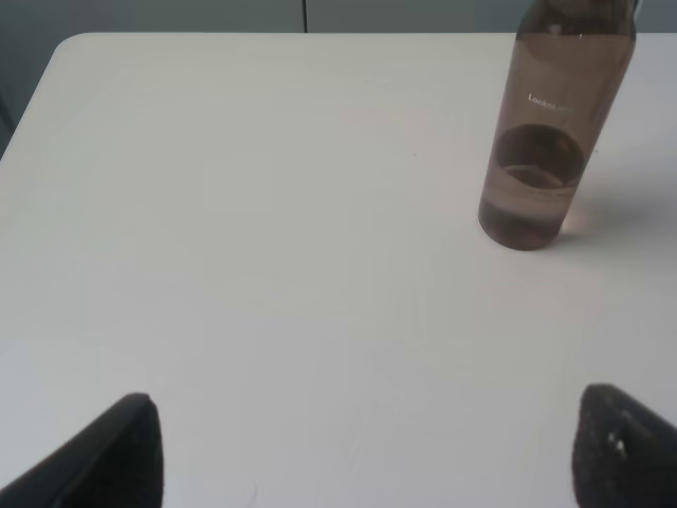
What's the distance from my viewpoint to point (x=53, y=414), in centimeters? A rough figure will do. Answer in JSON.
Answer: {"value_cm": 39}
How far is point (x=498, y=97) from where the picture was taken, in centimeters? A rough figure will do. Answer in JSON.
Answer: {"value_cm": 59}
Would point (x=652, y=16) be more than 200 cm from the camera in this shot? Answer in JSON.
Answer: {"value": false}
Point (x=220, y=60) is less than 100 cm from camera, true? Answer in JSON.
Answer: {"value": true}
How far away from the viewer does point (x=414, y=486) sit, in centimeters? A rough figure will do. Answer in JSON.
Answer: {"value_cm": 37}
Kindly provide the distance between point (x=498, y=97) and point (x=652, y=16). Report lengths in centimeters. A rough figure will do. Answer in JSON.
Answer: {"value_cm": 30}
